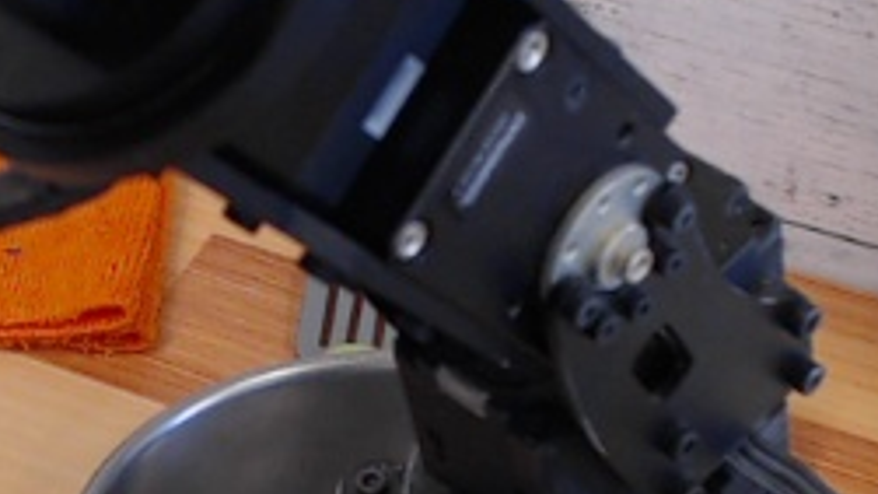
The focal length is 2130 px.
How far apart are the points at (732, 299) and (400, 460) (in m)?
0.110
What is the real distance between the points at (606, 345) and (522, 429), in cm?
2.5
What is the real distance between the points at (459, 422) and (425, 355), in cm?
1.0
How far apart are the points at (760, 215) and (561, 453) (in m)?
0.041
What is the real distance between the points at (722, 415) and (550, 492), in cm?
2.4
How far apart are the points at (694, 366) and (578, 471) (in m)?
0.020
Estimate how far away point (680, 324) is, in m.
0.244
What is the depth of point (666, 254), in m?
0.234
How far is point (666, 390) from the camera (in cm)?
25.8
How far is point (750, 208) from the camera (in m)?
0.269
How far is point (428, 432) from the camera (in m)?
0.281
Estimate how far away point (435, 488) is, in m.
0.294
